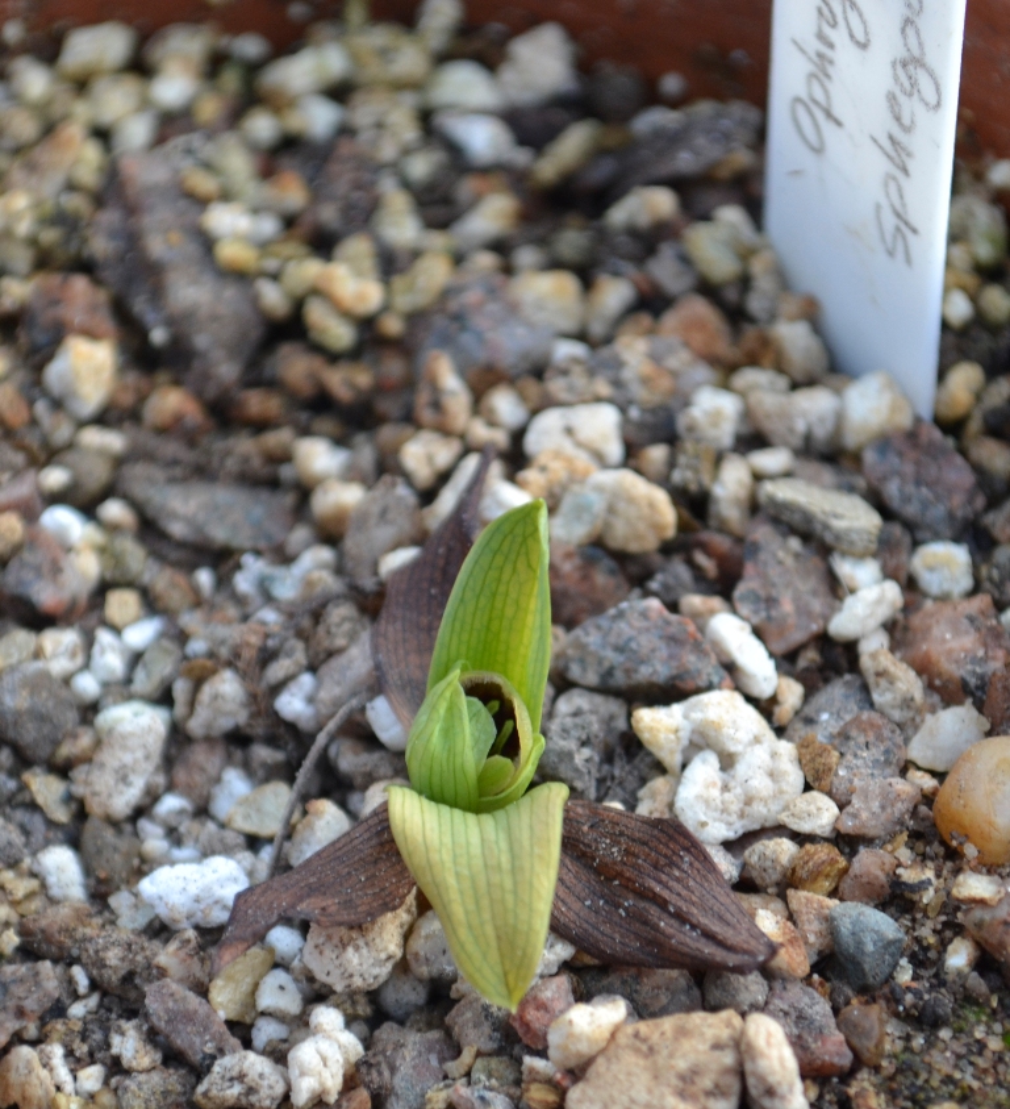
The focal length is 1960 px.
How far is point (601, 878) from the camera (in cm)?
16.0
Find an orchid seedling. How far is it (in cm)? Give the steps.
Location: (495, 800)
Edges: (396, 575), (605, 962)
Size in the image = √((605 − 396)² + (962 − 575)²) = 440 px
Physical size ≈ 3.5 cm
Depth = focal length × physical size ÷ size in the image = 1960 × 3.5 ÷ 440 = 15.6 cm
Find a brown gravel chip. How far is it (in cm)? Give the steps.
Location: (174, 274)
Edges: (119, 158), (229, 390)
Size in the image = √((229 − 119)² + (390 − 158)²) = 257 px
Physical size ≈ 2.7 cm
Depth = focal length × physical size ÷ size in the image = 1960 × 2.7 ÷ 257 = 20.6 cm
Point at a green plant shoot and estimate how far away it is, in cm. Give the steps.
Location: (488, 766)
Edges: (480, 991), (500, 517)
Size in the image = √((500 − 480)² + (991 − 517)²) = 474 px
Physical size ≈ 3.8 cm
Depth = focal length × physical size ÷ size in the image = 1960 × 3.8 ÷ 474 = 15.7 cm
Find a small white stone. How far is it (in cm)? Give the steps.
Location: (738, 791)
Edges: (679, 816), (798, 766)
Size in the image = √((798 − 679)² + (816 − 766)²) = 129 px
Physical size ≈ 1.1 cm
Depth = focal length × physical size ÷ size in the image = 1960 × 1.1 ÷ 129 = 16.7 cm
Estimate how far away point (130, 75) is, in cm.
22.8
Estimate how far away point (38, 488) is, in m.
0.196
